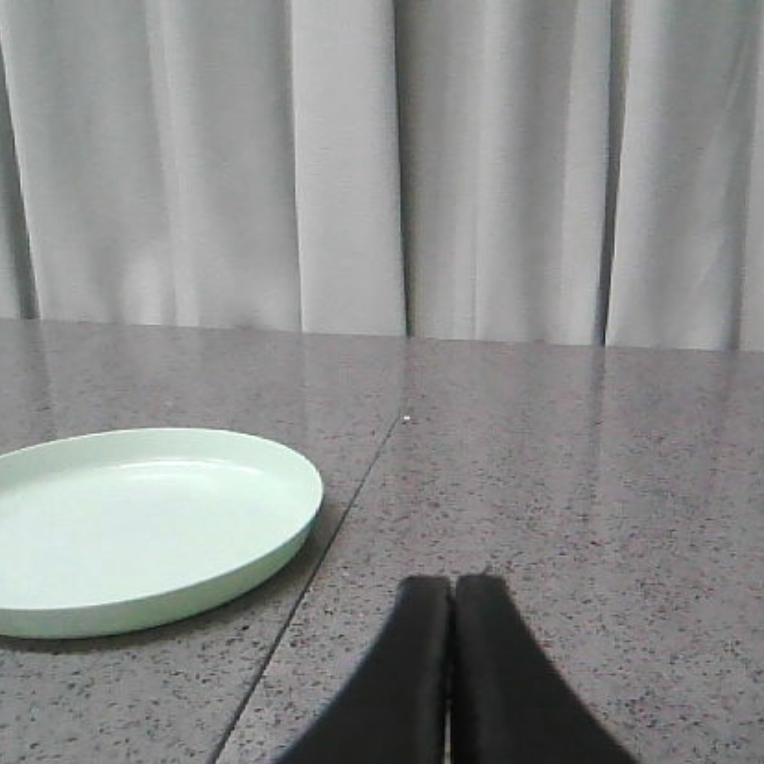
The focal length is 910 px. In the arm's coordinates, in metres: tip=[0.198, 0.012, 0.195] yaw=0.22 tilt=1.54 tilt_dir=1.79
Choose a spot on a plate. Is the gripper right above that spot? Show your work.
Plate: at (106, 526)
Spot straight below the gripper: below the picture
Error right in the picture ≈ -0.158 m
Error up in the picture ≈ 0.273 m
Picture right, in the arm's axes = (cos(yaw), sin(yaw)) = (cos(0.22), sin(0.22)) = (0.976, 0.218)
Picture up, in the arm's axes = (-sin(yaw), cos(yaw)) = (-0.218, 0.976)
Move = error right × picture right + error up × picture up = -0.158 × (0.976, 0.218) + 0.273 × (-0.218, 0.976) = (-0.214, 0.232) m
New position = tip + move = (0.198, 0.012) + (-0.214, 0.232) = (-0.016, 0.244) m
Distance to move = √((-0.214)² + 0.232²) = 0.316 m
Lined up (within 0.02 m)? 0.316 ≥ 0.02, so no
